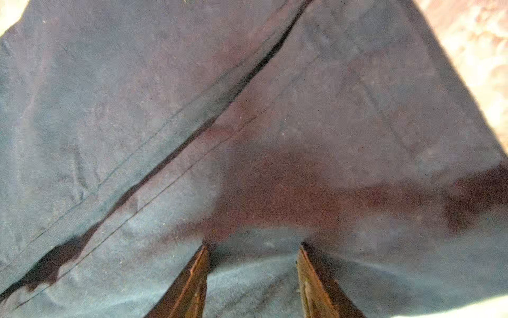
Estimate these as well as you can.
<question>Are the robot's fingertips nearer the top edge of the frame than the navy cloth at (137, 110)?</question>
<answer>No.</answer>
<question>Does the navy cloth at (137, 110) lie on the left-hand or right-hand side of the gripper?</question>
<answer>Left.</answer>
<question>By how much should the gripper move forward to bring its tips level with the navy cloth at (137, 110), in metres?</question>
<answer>0.051 metres.</answer>
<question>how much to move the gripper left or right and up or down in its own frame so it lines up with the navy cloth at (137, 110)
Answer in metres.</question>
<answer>0.074 metres to the left, 0.062 metres up.</answer>
